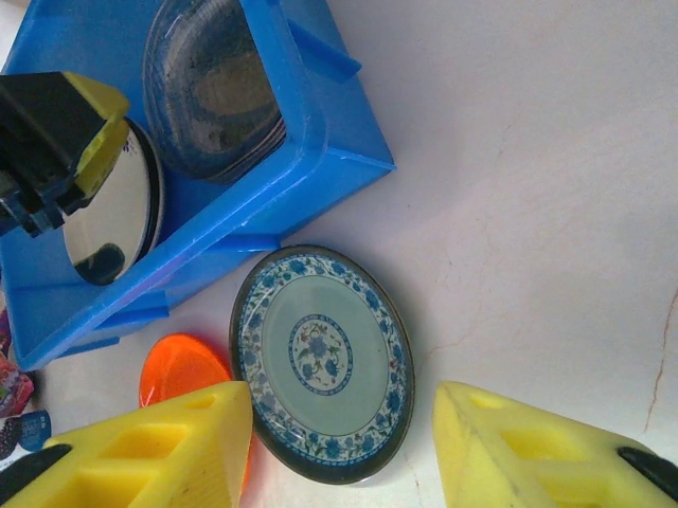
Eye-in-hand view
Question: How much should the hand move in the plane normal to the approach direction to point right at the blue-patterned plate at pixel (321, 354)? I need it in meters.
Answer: It's 0.013 meters left and 0.110 meters down.

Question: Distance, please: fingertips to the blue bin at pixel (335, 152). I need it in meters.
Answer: 0.114 meters away.

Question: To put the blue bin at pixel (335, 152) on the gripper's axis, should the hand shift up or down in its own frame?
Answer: Go up.

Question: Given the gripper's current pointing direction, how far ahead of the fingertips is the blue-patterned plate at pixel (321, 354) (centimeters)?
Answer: 14.6 centimeters ahead.

